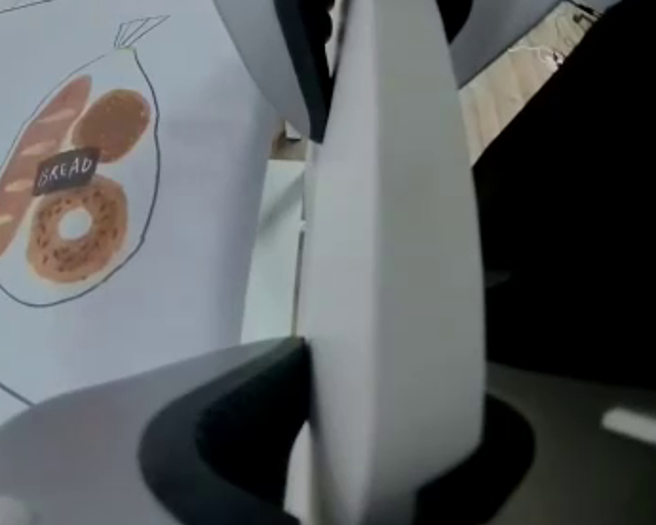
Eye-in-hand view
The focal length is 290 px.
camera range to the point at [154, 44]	136 millimetres
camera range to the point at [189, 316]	123 millimetres
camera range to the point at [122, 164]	126 millimetres
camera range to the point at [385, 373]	52 millimetres
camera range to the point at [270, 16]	61 millimetres
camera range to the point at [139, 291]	121 millimetres
